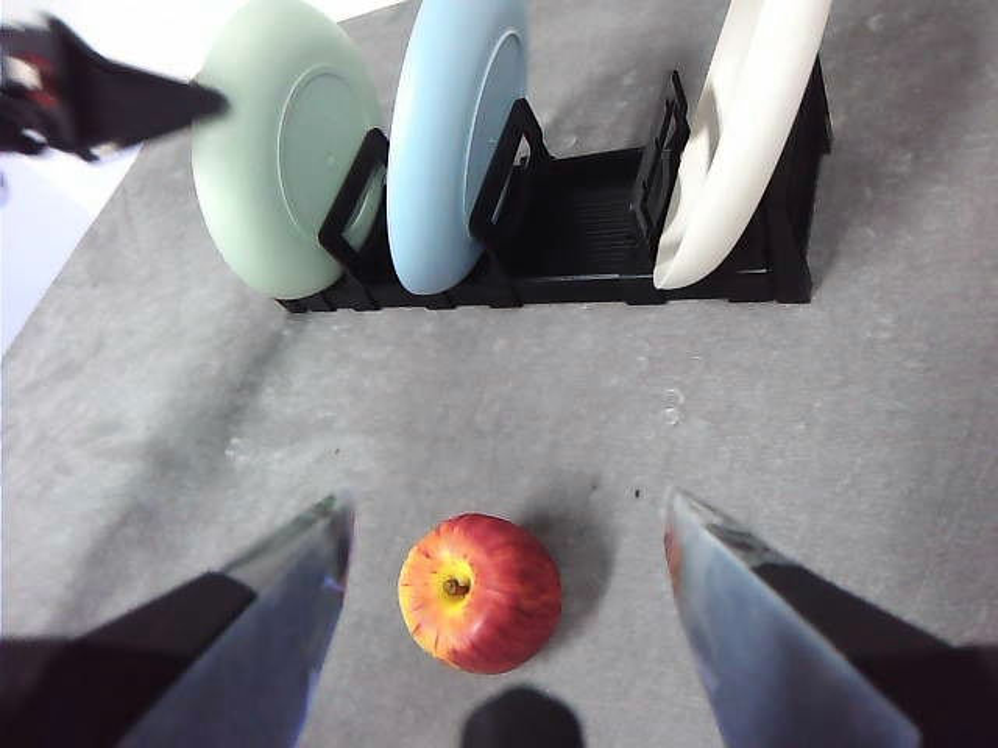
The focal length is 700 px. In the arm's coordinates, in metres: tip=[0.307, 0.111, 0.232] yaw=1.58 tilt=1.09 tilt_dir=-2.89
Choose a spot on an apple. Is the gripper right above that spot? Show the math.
Apple: at (479, 583)
Spot straight below the gripper: (726, 738)
Offset right in the image ≈ -0.083 m
Offset up in the image ≈ 0.055 m
Image right, in the arm's axes = (cos(yaw), sin(yaw)) = (cos(1.58), sin(1.58)) = (-0.009, 1.000)
Image up, in the arm's axes = (-sin(yaw), cos(yaw)) = (-1.000, -0.009)
Move = offset right × image right + offset up × image up = -0.083 × (-0.009, 1.000) + 0.055 × (-1.000, -0.009) = (-0.054, -0.083) m
Target = tip + move = (0.307, 0.111) + (-0.054, -0.083) = (0.253, 0.028) m
Distance to move = √((-0.054)² + (-0.083)²) = 0.099 m
Lined up (within 0.02 m)? 0.099 ≥ 0.02, so no
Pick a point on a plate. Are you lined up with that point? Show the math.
Plate: at (272, 159)
Spot straight below the gripper: (726, 738)
Offset right in the image ≈ -0.189 m
Offset up in the image ≈ 0.304 m
Image right, in the arm's axes = (cos(yaw), sin(yaw)) = (cos(1.58), sin(1.58)) = (-0.009, 1.000)
Image up, in the arm's axes = (-sin(yaw), cos(yaw)) = (-1.000, -0.009)
Move = offset right × image right + offset up × image up = -0.189 × (-0.009, 1.000) + 0.304 × (-1.000, -0.009) = (-0.302, -0.192) m
Target = tip + move = (0.307, 0.111) + (-0.302, -0.192) = (0.005, -0.081) m
Distance to move = √((-0.302)² + (-0.192)²) = 0.358 m
Lined up (within 0.02 m)? 0.358 ≥ 0.02, so no
